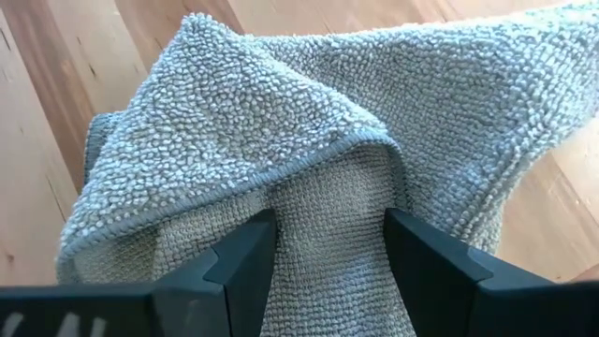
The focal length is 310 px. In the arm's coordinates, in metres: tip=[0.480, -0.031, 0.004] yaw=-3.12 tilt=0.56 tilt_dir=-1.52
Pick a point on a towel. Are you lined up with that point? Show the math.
Towel: pixel (329, 127)
Where the gripper would land: (333, 221)
Gap right in the image ~ -0.002 m
Gap up in the image ~ 0.028 m
Image right, in the arm's axes = (cos(yaw), sin(yaw)) = (cos(-3.12), sin(-3.12)) = (-1.000, -0.022)
Image up, in the arm's axes = (-sin(yaw), cos(yaw)) = (0.022, -1.000)
Move = gap right * image right + gap up * image up = -0.002 * (-1.000, -0.022) + 0.028 * (0.022, -1.000) = (0.003, -0.028) m
New position = tip + move = (0.480, -0.031) + (0.003, -0.028) = (0.483, -0.059) m
Length of the move = sqrt(0.003**2 + (-0.028)**2) = 0.028 m
Lined up (within 0.02 m)? 0.028 >= 0.02, so no
